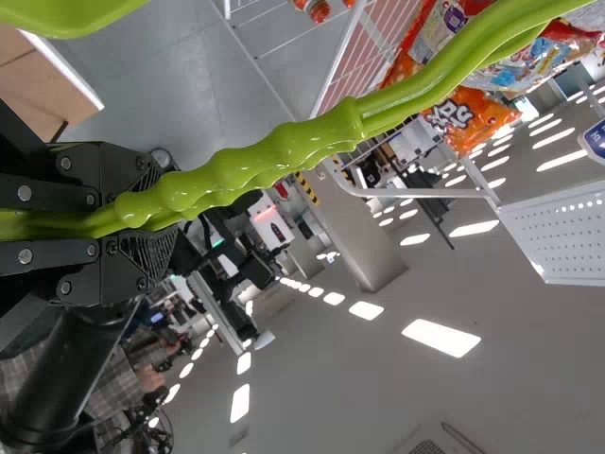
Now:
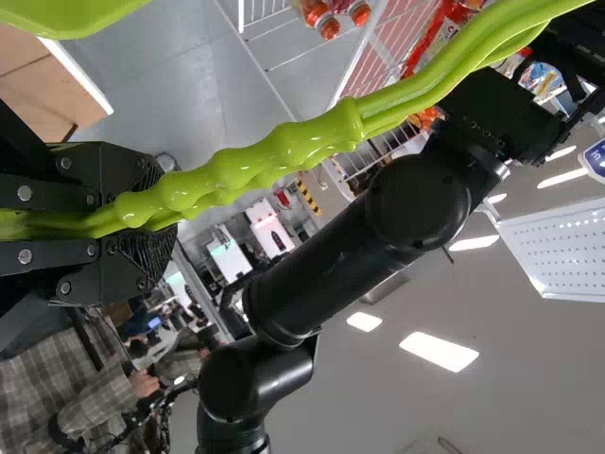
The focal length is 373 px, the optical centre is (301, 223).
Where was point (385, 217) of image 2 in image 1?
moved
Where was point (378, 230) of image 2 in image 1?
moved
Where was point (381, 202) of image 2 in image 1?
moved
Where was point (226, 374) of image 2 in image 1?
moved
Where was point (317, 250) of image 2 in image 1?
moved
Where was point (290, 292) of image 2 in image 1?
moved
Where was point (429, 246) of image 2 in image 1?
moved
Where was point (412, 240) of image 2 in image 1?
moved
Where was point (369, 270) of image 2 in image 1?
moved
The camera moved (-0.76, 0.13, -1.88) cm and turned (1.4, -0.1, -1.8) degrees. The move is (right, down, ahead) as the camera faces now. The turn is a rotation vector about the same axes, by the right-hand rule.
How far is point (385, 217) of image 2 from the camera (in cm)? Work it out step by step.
Match in image 1: it moved, so can't triangulate
Estimated depth ~ 27.7 cm
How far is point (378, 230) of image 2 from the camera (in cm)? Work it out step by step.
Match in image 1: it moved, so can't triangulate
Estimated depth ~ 28.0 cm
